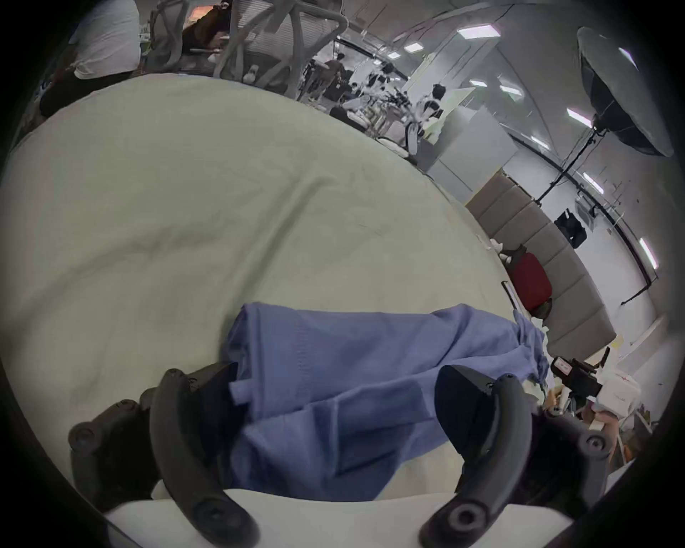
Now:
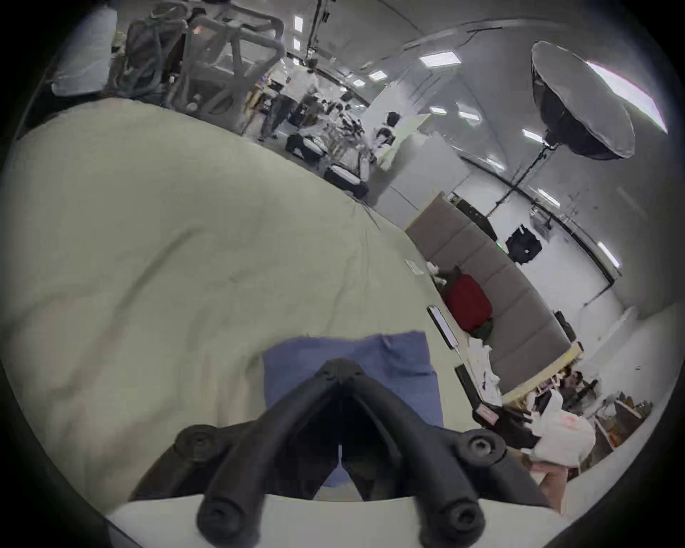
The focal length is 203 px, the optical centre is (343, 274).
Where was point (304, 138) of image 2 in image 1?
[347, 111]
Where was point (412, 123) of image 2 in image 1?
[457, 97]
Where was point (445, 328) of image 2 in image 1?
[516, 304]
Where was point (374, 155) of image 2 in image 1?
[422, 128]
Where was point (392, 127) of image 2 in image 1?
[439, 100]
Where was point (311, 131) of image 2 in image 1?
[354, 104]
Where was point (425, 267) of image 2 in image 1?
[490, 244]
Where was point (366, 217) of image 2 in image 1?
[436, 189]
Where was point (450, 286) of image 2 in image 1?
[514, 264]
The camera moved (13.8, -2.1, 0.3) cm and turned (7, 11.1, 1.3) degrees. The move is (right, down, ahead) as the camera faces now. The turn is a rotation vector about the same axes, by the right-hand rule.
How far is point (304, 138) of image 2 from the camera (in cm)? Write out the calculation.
In image 1: (347, 111)
Lens distortion: too large to triangulate
Estimated depth ≈ 298.3 cm
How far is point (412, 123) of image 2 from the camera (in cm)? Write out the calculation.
In image 1: (457, 97)
Lens distortion: too large to triangulate
Estimated depth ≈ 306.8 cm
